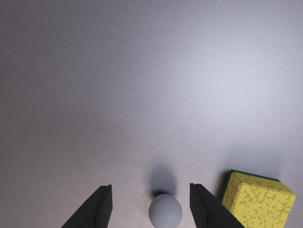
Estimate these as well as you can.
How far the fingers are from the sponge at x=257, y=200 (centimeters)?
15.5 cm

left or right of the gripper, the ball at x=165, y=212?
Right

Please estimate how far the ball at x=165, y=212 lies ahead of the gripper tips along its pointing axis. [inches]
3.4 in

